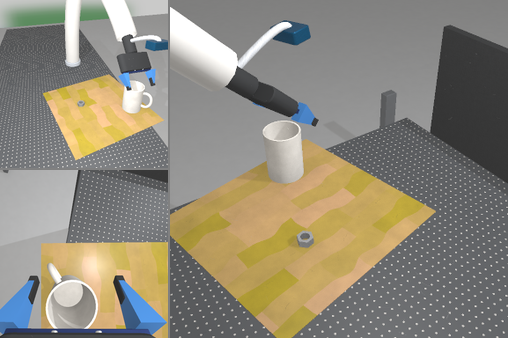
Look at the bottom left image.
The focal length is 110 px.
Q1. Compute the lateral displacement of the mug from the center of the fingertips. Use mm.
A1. I'd say 11 millimetres to the left.

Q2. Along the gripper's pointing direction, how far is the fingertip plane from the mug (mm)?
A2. About 37 millimetres.

